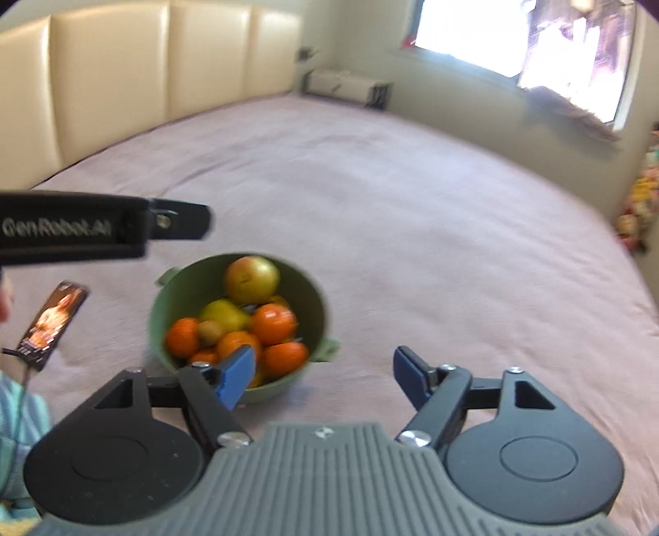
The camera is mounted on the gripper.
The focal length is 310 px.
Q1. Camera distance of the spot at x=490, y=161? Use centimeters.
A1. 121.8 centimeters

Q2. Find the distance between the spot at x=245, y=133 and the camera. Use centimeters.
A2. 97.5 centimeters

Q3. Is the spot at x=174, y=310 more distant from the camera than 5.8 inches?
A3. yes

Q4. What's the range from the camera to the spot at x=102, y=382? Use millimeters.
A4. 290 millimeters

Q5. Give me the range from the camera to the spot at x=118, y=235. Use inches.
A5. 3.1 inches

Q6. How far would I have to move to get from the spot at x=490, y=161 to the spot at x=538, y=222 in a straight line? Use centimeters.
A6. 55.7 centimeters

